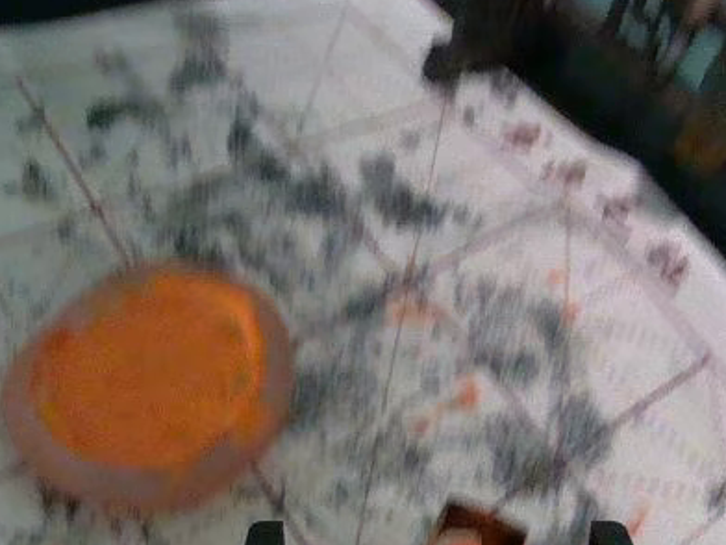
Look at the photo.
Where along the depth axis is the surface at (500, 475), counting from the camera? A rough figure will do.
10 in
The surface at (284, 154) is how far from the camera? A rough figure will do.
14 in
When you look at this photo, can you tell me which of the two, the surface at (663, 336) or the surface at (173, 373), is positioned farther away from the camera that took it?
the surface at (663, 336)
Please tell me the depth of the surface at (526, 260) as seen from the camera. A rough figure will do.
13 in
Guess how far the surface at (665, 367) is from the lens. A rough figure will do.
12 in
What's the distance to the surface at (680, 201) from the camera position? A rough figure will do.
15 in
